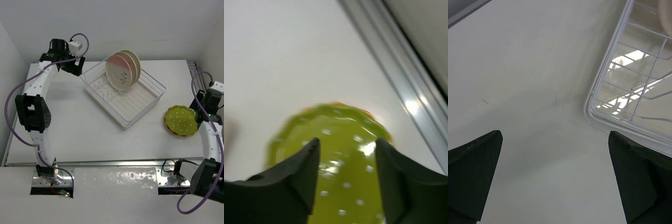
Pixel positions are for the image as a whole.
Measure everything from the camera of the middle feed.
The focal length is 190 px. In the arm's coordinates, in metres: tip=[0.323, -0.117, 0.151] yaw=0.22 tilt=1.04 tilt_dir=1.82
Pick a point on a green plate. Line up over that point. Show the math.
Green plate: pixel (344, 188)
Going straight down, the gripper lands at: (354, 146)
Gap right in the image: about -0.014 m
Gap up in the image: about -0.059 m
Image right, in the arm's axes = (cos(yaw), sin(yaw)) = (cos(0.22), sin(0.22)) = (0.976, 0.218)
Image up, in the arm's axes = (-sin(yaw), cos(yaw)) = (-0.218, 0.976)
Move = gap right * image right + gap up * image up = -0.014 * (0.976, 0.218) + (-0.059) * (-0.218, 0.976) = (-0.001, -0.061) m
Target = tip + move = (0.323, -0.117) + (-0.001, -0.061) = (0.322, -0.178) m
Distance to move = sqrt((-0.001)^2 + (-0.061)^2) = 0.061 m
Lined up already (within 0.02 m)? 0.061 >= 0.02, so no
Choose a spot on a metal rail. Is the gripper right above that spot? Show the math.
Metal rail: pixel (420, 107)
Going straight down, the gripper lands at: (354, 146)
Gap right in the image: about 0.110 m
Gap up in the image: about 0.064 m
Image right, in the arm's axes = (cos(yaw), sin(yaw)) = (cos(0.22), sin(0.22)) = (0.976, 0.218)
Image up, in the arm's axes = (-sin(yaw), cos(yaw)) = (-0.218, 0.976)
Move = gap right * image right + gap up * image up = 0.110 * (0.976, 0.218) + 0.064 * (-0.218, 0.976) = (0.093, 0.086) m
Target = tip + move = (0.323, -0.117) + (0.093, 0.086) = (0.416, -0.031) m
Distance to move = sqrt(0.093^2 + 0.086^2) = 0.127 m
Lined up (within 0.02 m)? 0.127 >= 0.02, so no
